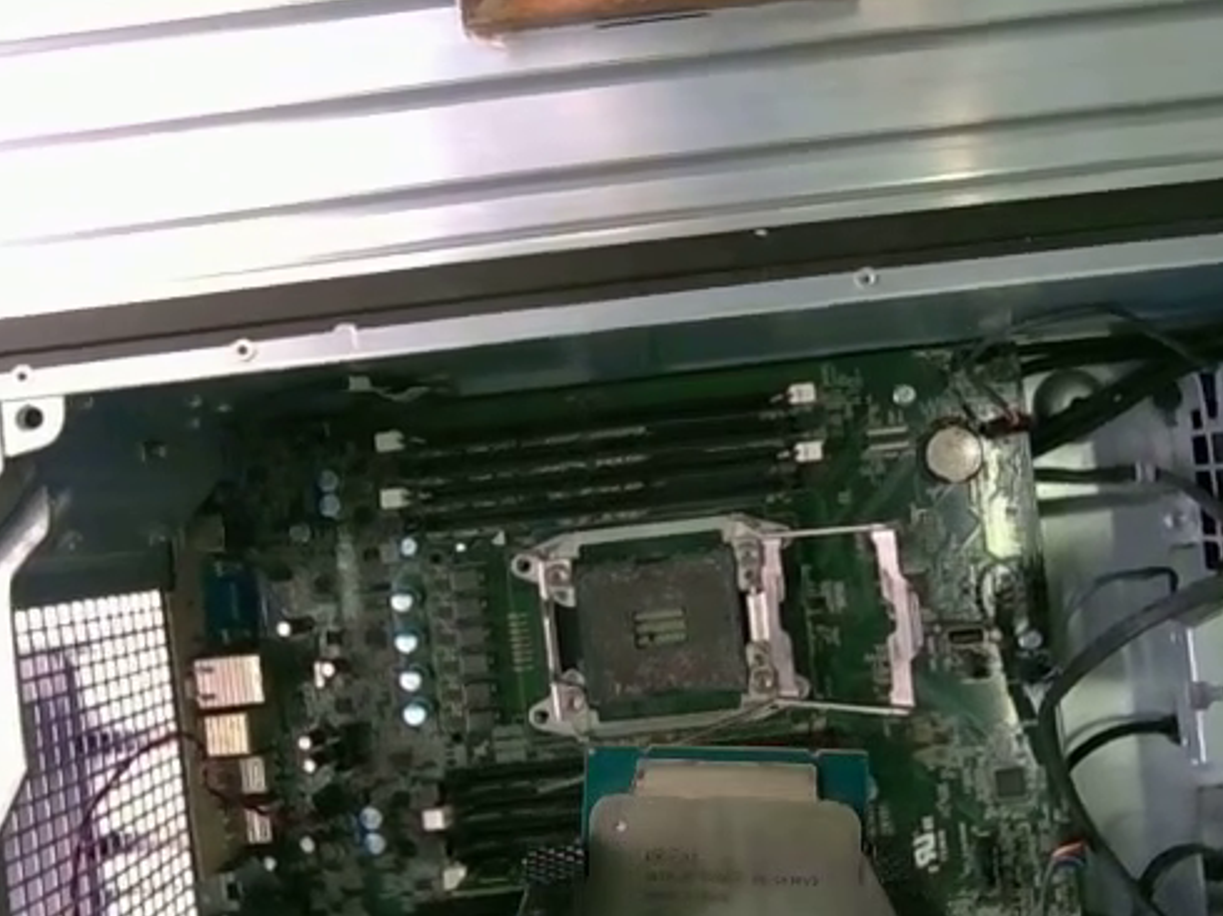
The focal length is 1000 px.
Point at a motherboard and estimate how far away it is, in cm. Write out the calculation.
Pixel: (782, 555)
Endpoints: (265, 688), (1045, 650)
Size in pixels = √((1045 − 265)² + (688 − 650)²) = 781 px
True size ≈ 28.3 cm
Depth = focal length × true size ÷ size in pixels = 1000 × 28.3 ÷ 781 = 36.2 cm
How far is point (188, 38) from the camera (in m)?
0.391
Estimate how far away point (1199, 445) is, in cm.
36.5
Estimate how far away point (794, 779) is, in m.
0.160
